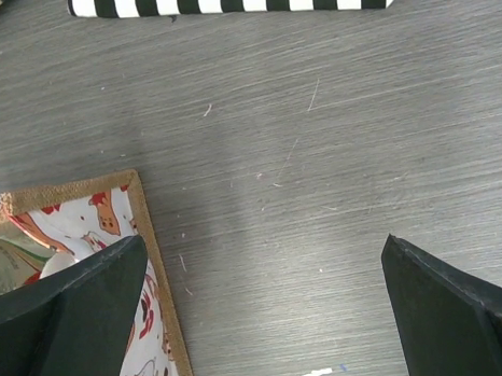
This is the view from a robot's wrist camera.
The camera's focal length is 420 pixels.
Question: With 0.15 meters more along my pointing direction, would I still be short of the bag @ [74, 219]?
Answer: Nope

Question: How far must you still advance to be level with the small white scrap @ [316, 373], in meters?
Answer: Moving straight along its axis, the tool tip reaches the level of the small white scrap @ [316, 373] after 0.033 meters.

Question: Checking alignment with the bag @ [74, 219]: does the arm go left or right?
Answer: To reach the bag @ [74, 219], the hand has to go left.

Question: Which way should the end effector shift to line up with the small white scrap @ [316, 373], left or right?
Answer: Measured against the claw, the small white scrap @ [316, 373] lies right.

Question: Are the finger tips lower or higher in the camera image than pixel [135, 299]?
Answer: In the camera image, the finger tips appear higher than pixel [135, 299].

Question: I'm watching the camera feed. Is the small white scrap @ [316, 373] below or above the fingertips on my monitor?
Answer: The small white scrap @ [316, 373] appears below the fingertips in the camera image.

